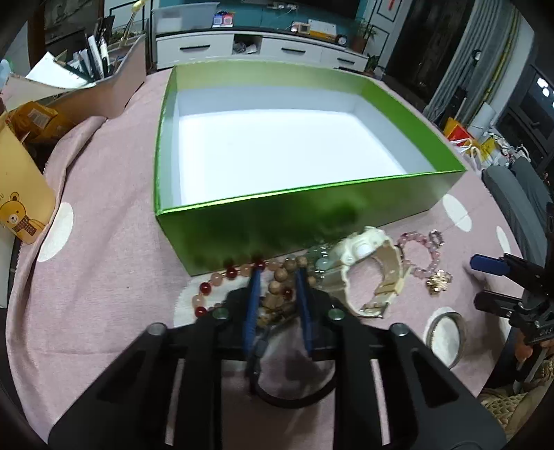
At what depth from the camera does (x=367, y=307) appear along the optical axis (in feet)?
0.442

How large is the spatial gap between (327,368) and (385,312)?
54 mm

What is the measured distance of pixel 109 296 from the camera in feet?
0.348

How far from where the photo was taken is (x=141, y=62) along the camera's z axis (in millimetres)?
246

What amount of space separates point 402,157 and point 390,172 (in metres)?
0.040

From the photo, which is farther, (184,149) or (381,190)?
(184,149)

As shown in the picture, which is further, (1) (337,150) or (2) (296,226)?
(1) (337,150)

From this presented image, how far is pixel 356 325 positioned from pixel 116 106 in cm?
35.6

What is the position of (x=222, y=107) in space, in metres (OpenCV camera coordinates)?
(-0.067, -0.140, 0.233)

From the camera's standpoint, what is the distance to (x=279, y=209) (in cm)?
9.4

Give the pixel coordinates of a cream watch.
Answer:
[367, 263]

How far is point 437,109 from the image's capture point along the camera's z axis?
5.138 ft

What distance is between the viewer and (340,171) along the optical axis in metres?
0.214

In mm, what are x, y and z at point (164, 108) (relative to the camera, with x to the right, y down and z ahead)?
(-73, -72, 111)

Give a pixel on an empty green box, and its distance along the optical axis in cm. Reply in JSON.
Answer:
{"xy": [277, 222], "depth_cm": 10.4}

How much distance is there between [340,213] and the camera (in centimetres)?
12.2

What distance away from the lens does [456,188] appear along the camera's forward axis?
0.896 feet

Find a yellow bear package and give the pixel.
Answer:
[21,194]

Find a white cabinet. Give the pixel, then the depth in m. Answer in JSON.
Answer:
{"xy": [260, 48], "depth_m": 1.339}

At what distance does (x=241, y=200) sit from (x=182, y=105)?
0.676ft

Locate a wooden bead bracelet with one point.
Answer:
(277,287)

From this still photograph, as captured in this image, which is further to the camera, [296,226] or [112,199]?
[112,199]
